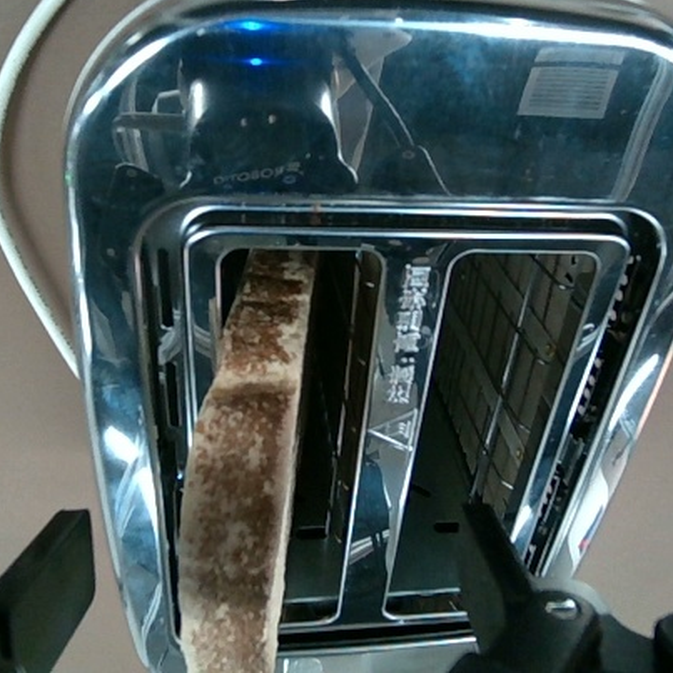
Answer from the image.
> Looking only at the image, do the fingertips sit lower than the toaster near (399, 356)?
Yes.
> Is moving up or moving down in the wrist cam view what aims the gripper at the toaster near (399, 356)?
Up.
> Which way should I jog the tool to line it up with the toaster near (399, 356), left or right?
Right.
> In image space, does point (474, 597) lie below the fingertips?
Yes.
